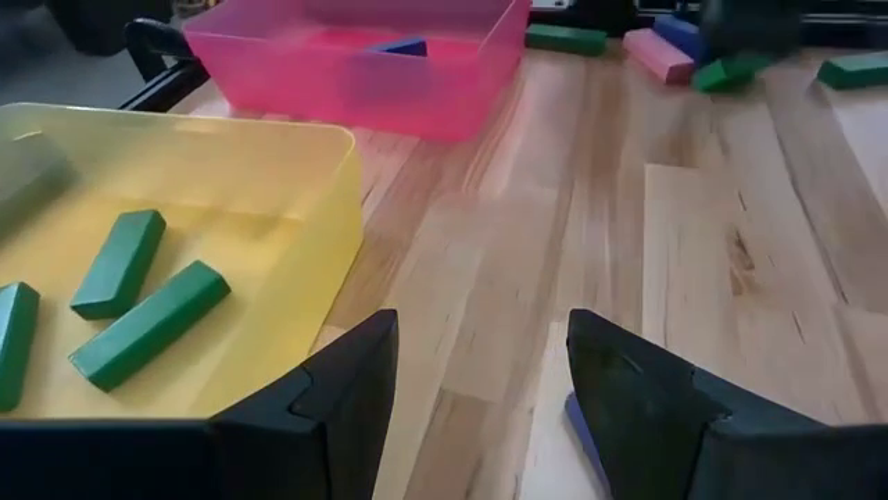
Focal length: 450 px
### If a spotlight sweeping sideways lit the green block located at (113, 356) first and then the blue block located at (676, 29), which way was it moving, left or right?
right

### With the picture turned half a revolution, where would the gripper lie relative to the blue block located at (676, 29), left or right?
right

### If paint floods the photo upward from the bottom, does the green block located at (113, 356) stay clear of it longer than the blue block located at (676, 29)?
no

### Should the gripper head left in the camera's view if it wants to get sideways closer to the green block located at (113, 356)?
yes

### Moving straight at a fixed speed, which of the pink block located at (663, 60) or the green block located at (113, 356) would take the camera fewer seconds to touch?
the green block

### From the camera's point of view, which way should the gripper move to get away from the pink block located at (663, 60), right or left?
left

